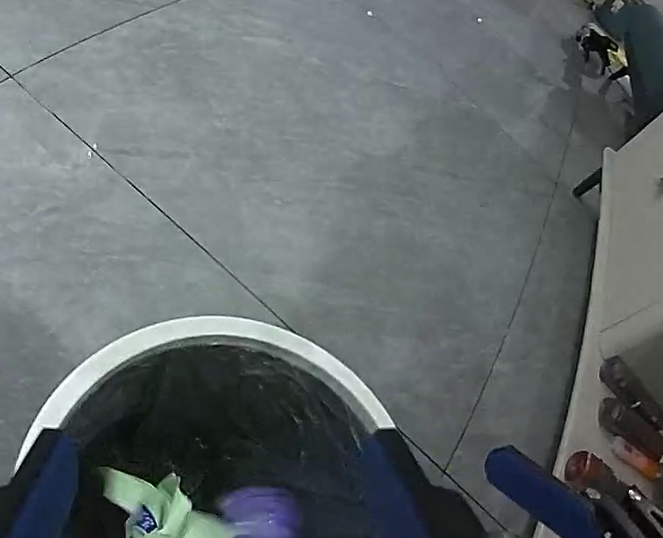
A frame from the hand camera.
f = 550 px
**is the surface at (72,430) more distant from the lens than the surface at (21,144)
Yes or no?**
no

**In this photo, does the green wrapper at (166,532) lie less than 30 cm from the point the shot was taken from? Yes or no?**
no

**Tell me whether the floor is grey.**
Yes, it is grey.

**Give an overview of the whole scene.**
The view looks down at a grey tiled floor, with a white-rimmed, dark-lined bin at the bottom and the dark and blue gripper parts over it. On the right is a pale surface with several handled tools on it. Farther back, in the upper right corner, are a dark teal object and some black and yellow items.

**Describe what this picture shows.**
A round bin with a white rim and a dark liner stands on a tiled floor, with a light green crumpled item and a purple object in it and a pale surface holding tools to the right.

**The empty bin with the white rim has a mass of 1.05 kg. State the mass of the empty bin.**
The empty bin has a mass of 1.05 kg.

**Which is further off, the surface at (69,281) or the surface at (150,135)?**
It would be the surface at (150,135).

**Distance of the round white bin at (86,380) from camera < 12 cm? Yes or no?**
no

